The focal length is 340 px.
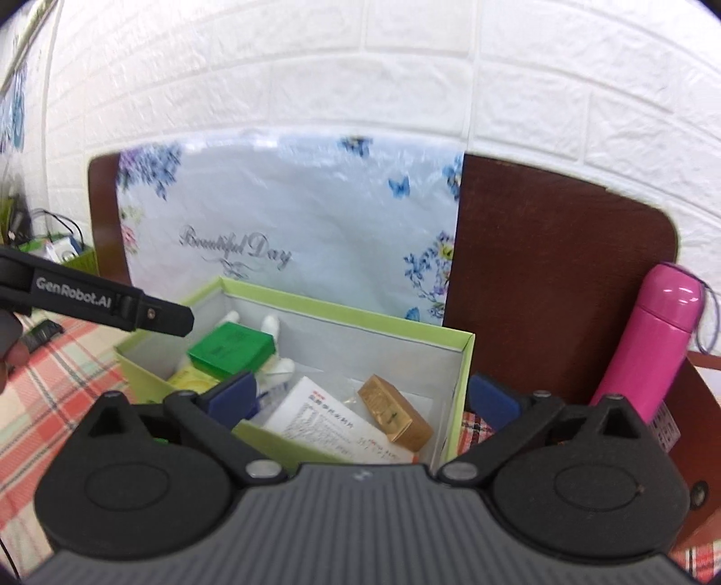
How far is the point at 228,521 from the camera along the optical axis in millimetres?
41

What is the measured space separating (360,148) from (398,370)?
208mm

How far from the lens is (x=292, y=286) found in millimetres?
342

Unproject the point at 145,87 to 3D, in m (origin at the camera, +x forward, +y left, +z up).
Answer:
(0.344, 0.318, 0.303)

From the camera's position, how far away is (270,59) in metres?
0.28

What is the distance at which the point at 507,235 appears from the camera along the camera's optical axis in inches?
9.88

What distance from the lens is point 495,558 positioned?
0.03 metres

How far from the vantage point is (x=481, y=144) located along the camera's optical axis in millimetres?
251

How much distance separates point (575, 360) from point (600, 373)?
3.4 cm

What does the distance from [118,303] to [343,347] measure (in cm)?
24.0

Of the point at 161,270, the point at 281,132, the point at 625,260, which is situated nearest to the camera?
the point at 625,260

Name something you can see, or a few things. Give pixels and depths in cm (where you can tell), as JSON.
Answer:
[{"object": "white leaflet", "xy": [325, 421], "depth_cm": 22.8}, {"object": "light-green open box", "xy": [347, 315], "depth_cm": 31.5}, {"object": "pink flask", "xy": [649, 340]}, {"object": "brown board", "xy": [563, 279], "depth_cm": 24.4}, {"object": "gold box", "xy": [395, 419], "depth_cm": 25.0}, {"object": "green basket", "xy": [77, 259], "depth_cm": 48.0}]

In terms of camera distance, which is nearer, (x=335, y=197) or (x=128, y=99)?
(x=335, y=197)

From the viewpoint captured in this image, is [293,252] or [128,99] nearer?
[293,252]

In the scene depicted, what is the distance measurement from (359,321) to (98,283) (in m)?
0.24

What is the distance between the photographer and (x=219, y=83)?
1.008 ft

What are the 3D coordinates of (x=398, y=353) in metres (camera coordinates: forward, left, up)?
(0.312, -0.034, -0.057)

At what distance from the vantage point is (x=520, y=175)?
230mm
